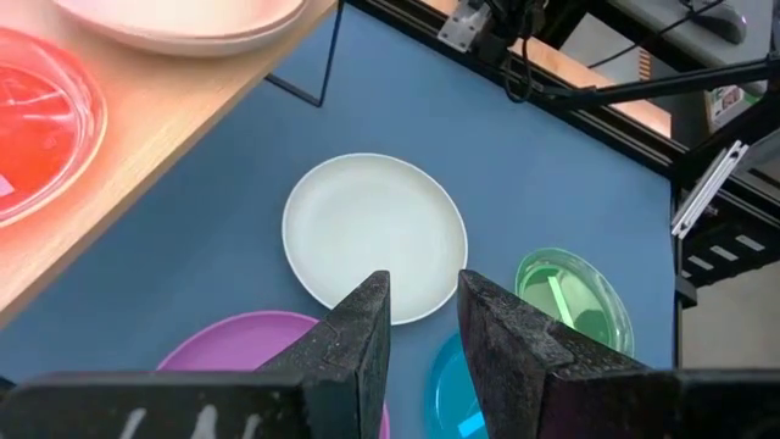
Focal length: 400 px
If the wrist turned the camera toward the orange translucent plate at pixel (53,101), would it be turning left or right?
A: right B: left
=> B
Hooking the orange translucent plate at pixel (53,101) and towing it rightward across the picture would take it which way, toward the centre or away from the centre?
A: toward the centre B: away from the centre
=> A
If I crop the image to keep only what lies left of the gripper, will the black shelf leg at pixel (310,101) still be in the crop?
A: yes B: no
=> A
